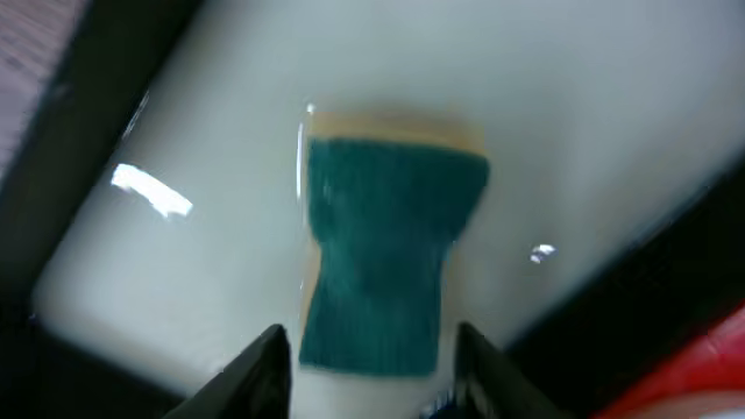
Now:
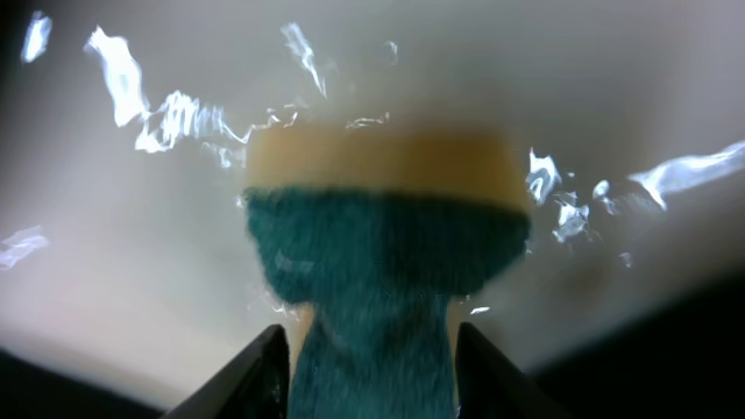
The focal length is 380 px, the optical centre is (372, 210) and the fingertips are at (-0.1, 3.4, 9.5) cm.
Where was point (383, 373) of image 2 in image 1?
[387, 309]
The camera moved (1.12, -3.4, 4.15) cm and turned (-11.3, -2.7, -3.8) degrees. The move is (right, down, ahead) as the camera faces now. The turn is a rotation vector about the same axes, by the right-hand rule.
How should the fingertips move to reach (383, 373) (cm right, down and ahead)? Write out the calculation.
Same point in image 1: (387, 309)
Lens distortion: small
With the camera's turn undone = (387, 309) rotated by (11.3, 2.7, 3.8) degrees = (400, 233)
Shift in y = 233 - 373 = -140 px
Pixels from centre = 233 - 210 = 23 px
Depth = (focal length × move down - pixels from centre × move ahead) / shift = (380 × (-3.4) - 23 × 4.15) / (-140) = (-1292 - 95.45) / (-140) = -1387.45 / (-140) = 9.9 cm
Right of the camera = (x - centre x) × depth / focal length = (383 - 372) × 9.9 / 380 = 0.3 cm
Down from the camera = (y - centre y) × depth / focal length = (373 - 210) × 9.9 / 380 = 4.2 cm
From the fingertips = (right, down, depth) - fingertips = (0.3, 4.2, 9.9) - (-0.1, 3.4, 9.5) = (0.4, 0.8, 0.4) cm
Is that point where the fingertips would close? yes
